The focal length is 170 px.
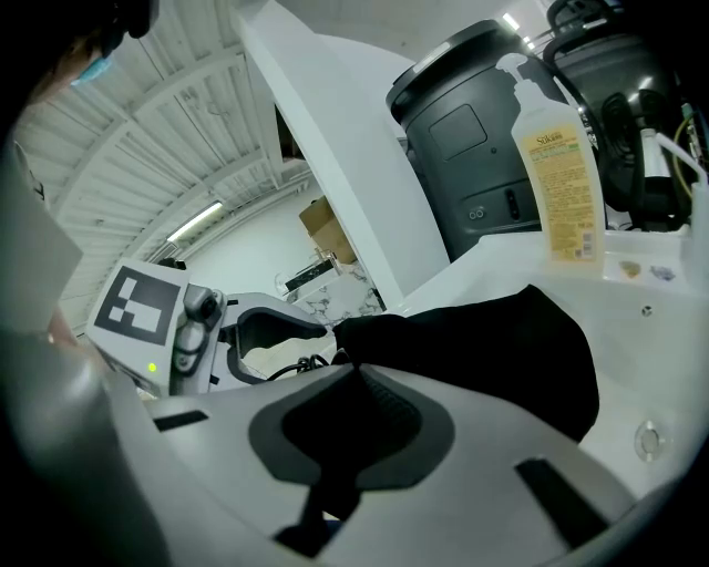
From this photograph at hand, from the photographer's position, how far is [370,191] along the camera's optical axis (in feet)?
1.488

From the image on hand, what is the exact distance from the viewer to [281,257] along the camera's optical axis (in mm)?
3487

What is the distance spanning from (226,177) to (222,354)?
3207mm

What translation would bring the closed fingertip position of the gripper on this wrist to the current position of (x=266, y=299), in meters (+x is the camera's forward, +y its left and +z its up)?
(0.062, 0.092, 0.035)

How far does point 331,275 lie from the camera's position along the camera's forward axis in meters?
1.124

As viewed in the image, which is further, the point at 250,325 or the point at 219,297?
the point at 250,325

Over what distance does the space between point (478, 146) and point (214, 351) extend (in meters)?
0.663

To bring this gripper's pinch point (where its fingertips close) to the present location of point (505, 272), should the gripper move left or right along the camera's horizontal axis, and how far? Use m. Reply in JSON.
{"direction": "right", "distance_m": 0.272}

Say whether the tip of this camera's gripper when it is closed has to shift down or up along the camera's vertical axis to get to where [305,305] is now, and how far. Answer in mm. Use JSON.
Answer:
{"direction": "down", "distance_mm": 50}

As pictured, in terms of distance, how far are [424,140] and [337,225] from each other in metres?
1.267

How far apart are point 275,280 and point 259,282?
36.7cm

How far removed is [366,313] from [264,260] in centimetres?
338.2

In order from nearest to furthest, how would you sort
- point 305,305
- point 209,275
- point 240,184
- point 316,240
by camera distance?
point 305,305 → point 316,240 → point 240,184 → point 209,275

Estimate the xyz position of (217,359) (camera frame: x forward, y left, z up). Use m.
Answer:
(0.104, 0.112, -0.061)

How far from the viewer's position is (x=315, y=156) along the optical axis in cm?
51.0

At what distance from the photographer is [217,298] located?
0.124 metres

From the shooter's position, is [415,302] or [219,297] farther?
[415,302]

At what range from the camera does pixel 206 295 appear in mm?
105

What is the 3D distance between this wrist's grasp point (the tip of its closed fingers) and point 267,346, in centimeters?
12.2

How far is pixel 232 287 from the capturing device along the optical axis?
332.9 centimetres

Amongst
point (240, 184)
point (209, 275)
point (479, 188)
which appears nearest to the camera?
point (479, 188)

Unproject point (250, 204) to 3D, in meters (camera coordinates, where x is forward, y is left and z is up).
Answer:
(3.108, 2.330, 1.714)

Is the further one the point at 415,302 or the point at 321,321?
the point at 321,321

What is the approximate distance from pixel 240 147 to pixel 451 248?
3.052 m

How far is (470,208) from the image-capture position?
45.3cm

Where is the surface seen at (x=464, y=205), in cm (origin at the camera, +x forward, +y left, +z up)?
(46.4, -34.9, 25.2)

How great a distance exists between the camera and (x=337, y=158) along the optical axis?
41.3cm
